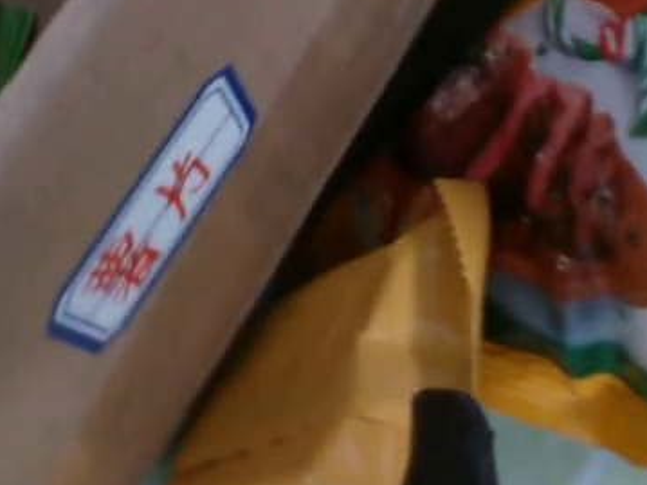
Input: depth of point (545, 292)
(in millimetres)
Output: 195 millimetres
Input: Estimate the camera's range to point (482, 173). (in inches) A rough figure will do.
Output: 8 inches
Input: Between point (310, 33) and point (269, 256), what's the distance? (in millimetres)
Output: 56 millimetres
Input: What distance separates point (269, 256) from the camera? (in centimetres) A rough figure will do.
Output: 20 centimetres
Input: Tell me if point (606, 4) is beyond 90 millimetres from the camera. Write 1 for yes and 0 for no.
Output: 1
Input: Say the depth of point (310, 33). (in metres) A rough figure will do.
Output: 0.15 metres
